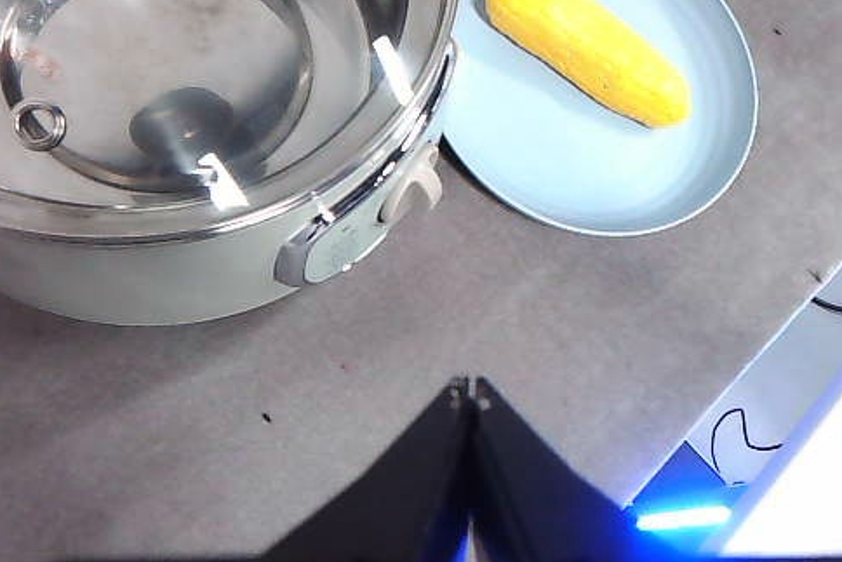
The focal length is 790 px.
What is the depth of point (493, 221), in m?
0.42
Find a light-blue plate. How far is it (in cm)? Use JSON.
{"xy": [595, 166], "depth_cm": 44.2}
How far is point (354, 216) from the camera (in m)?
0.30
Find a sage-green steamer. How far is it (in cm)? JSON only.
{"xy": [180, 268], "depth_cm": 27.5}
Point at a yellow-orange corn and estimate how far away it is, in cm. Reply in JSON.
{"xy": [583, 39], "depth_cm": 43.1}
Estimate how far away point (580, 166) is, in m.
0.44
